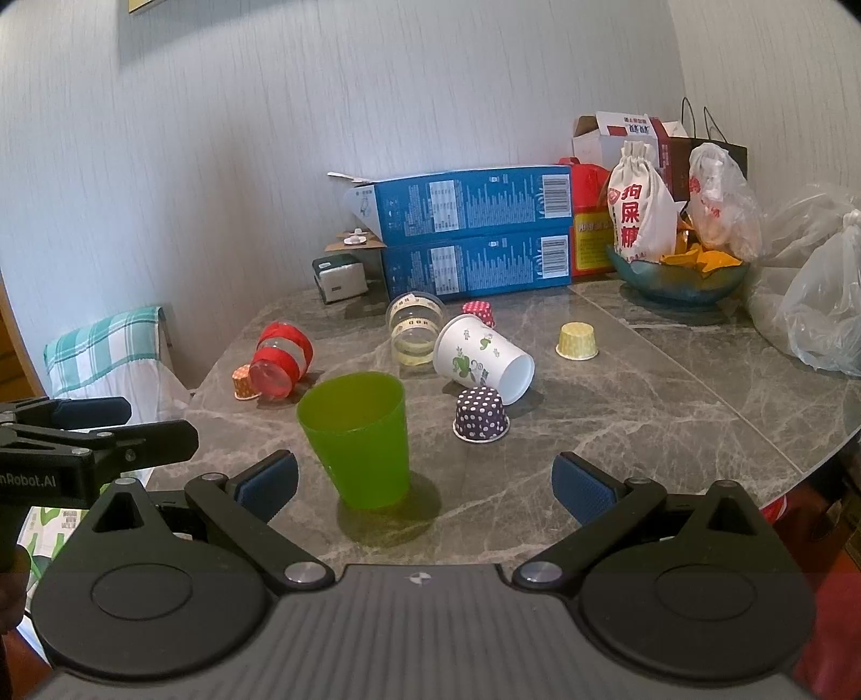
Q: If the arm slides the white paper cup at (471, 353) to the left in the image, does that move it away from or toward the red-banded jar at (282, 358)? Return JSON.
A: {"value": "toward"}
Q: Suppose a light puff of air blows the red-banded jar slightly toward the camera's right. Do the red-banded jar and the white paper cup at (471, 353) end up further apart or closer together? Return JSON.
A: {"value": "closer together"}
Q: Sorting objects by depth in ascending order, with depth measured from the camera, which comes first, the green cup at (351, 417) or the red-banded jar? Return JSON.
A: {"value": "the green cup"}
